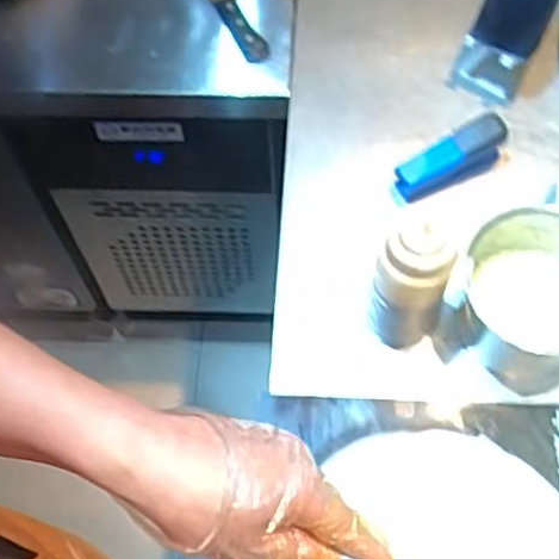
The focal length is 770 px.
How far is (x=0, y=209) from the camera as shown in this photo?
115.4cm

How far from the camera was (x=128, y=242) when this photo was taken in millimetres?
1221

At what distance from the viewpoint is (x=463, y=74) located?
912mm

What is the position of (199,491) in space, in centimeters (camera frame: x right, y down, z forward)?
(-4.0, 10.6, 37.9)

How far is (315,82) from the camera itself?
36.64 inches

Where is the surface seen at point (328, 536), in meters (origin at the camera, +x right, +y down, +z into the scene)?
(0.027, 0.144, 0.424)

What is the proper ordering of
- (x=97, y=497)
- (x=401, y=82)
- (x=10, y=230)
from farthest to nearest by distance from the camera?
(x=97, y=497), (x=10, y=230), (x=401, y=82)

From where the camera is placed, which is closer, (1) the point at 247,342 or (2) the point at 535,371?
(2) the point at 535,371

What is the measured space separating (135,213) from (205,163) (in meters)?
0.181

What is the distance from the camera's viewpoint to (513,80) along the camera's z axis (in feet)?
3.034

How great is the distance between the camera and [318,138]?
0.913 metres

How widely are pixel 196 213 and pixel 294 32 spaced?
33.1cm

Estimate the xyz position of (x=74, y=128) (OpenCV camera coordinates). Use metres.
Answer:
(-0.273, -0.201, 1.024)

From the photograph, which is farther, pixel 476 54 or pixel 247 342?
pixel 247 342

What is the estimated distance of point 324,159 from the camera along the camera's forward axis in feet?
3.053

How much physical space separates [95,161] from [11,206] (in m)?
0.176

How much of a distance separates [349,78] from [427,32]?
0.373 feet

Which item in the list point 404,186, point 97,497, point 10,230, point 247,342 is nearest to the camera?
point 404,186

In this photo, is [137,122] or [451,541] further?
[137,122]

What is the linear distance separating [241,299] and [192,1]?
1.835ft

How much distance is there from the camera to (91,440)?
0.378 m

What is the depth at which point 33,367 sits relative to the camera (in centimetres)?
38.8

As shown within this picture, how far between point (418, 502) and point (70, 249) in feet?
2.574
